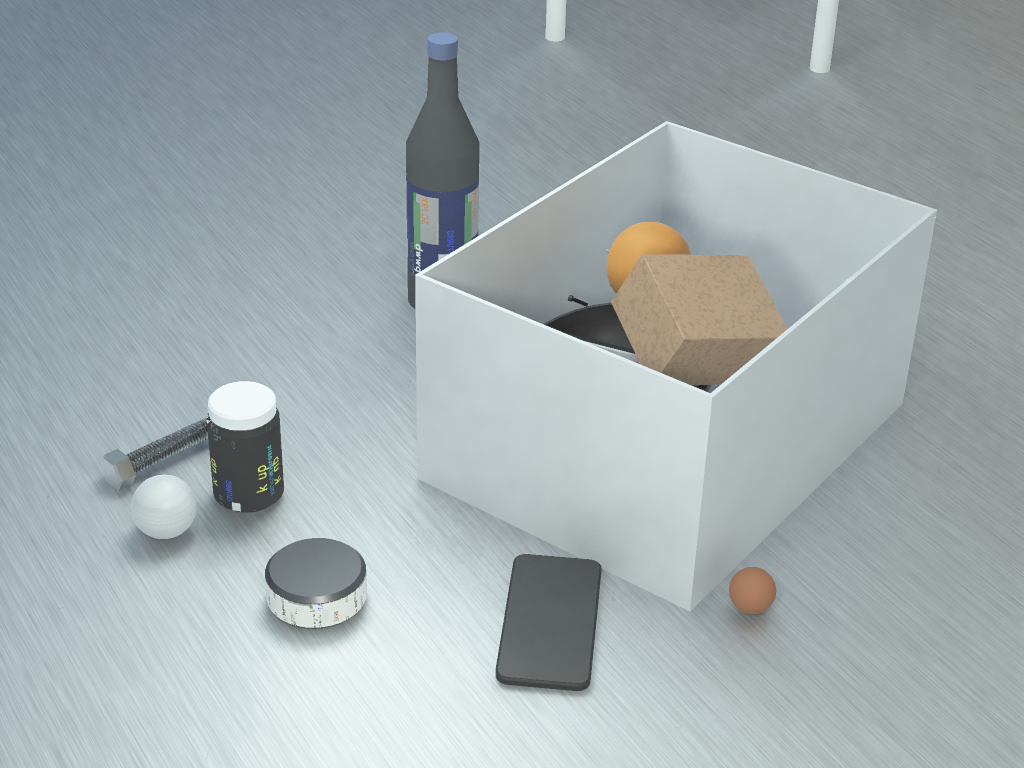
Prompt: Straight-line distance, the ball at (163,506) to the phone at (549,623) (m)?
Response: 0.35 metres.

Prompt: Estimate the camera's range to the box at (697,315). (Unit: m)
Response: 1.48 metres.

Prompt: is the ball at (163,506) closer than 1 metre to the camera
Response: No.

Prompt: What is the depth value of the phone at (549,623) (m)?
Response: 1.45 metres.

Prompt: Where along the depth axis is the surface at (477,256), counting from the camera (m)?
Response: 1.57 metres.

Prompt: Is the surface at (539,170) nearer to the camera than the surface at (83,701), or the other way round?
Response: The surface at (83,701).

